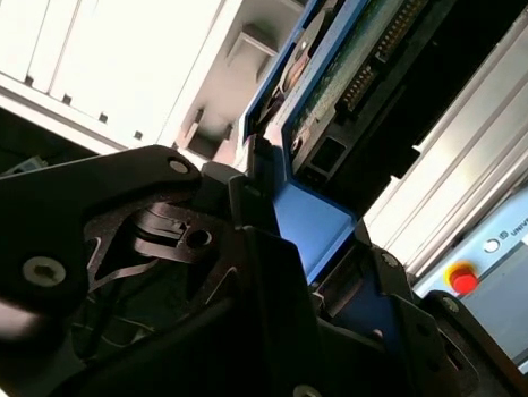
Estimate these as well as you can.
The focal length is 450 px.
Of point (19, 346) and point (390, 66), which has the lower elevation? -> Point (390, 66).
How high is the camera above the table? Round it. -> 46 centimeters.
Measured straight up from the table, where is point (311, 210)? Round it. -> 35 centimeters.
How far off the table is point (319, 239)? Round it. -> 35 centimeters.
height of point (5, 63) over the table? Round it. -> 0 centimeters.
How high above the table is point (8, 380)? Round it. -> 42 centimeters.
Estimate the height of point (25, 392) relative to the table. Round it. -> 42 centimeters.
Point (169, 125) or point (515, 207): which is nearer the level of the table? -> Point (169, 125).
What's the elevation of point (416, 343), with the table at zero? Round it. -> 39 centimeters.
